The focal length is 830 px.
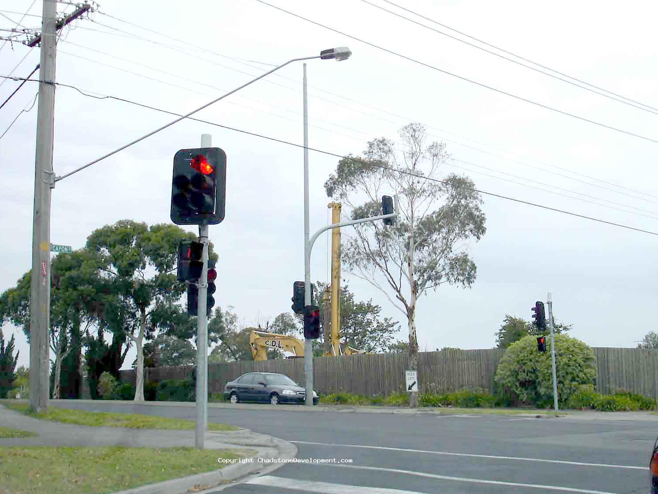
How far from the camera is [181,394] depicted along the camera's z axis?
46098 mm

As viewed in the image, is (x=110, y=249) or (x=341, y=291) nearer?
(x=110, y=249)

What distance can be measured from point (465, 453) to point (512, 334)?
31.7 metres

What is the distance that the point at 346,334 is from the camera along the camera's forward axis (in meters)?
67.9

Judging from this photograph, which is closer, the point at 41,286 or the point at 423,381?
the point at 41,286

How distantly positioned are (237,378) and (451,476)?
2735 centimetres

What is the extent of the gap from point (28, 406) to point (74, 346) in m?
30.4

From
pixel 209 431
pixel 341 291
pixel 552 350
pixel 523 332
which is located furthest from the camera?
pixel 341 291

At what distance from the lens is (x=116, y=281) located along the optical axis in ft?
150

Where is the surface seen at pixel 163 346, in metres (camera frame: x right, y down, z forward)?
(-13.24, 7.98, 66.32)

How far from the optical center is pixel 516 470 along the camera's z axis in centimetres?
1120

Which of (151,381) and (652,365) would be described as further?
(151,381)

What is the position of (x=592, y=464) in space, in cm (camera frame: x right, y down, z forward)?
(378, 312, 1189)

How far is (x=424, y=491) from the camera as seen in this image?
9.45 m

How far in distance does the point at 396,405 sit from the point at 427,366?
2375 mm

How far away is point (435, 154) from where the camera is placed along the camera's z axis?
37.6 m

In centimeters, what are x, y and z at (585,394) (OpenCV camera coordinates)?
(902, 516, 2910)

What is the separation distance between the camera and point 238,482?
1027 centimetres

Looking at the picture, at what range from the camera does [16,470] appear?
9403mm

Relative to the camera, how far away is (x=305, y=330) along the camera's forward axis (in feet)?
101

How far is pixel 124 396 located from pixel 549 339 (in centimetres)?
2754

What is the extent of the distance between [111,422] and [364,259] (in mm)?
23348

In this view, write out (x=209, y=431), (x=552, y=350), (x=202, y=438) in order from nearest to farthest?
(x=202, y=438), (x=209, y=431), (x=552, y=350)
